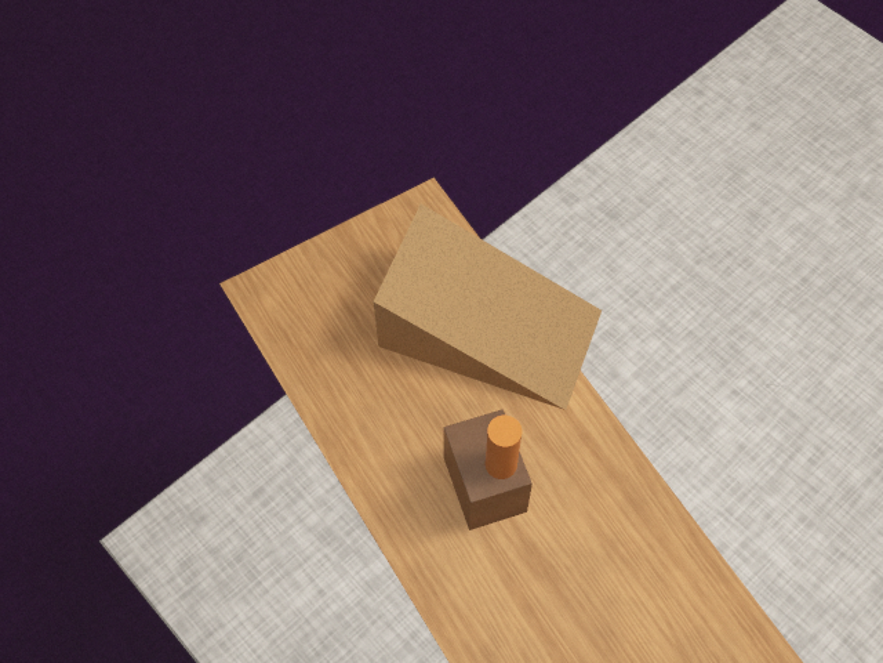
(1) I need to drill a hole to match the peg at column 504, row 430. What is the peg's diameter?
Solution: About 2.6 centimetres
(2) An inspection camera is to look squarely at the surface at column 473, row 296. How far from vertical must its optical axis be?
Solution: About 24°
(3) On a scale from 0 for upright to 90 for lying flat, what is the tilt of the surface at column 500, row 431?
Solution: About 90°
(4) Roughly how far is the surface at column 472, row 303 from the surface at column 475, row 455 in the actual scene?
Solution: About 15.4 centimetres
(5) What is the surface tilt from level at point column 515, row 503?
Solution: About 90°
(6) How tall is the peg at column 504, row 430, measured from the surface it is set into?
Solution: About 6.5 centimetres
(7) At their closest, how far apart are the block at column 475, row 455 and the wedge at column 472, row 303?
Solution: About 4.9 centimetres
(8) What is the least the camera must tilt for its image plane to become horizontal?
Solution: About 29°
